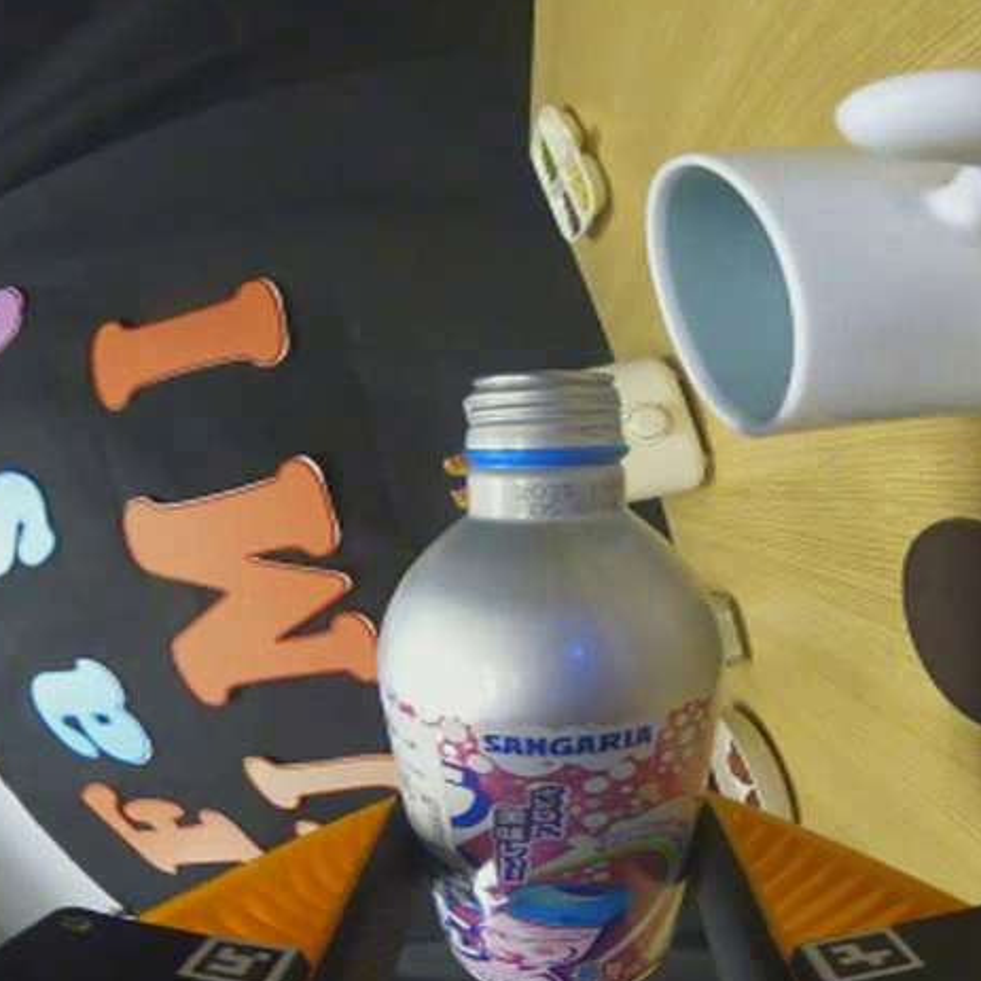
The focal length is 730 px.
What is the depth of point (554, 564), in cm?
10.8
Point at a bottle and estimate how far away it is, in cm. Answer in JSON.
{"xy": [545, 623], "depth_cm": 10.4}
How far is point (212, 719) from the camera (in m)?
0.862
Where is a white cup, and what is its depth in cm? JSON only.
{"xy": [903, 278], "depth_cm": 8.9}
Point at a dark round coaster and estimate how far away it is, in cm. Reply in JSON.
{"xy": [979, 596], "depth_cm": 19.6}
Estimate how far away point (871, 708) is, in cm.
31.3
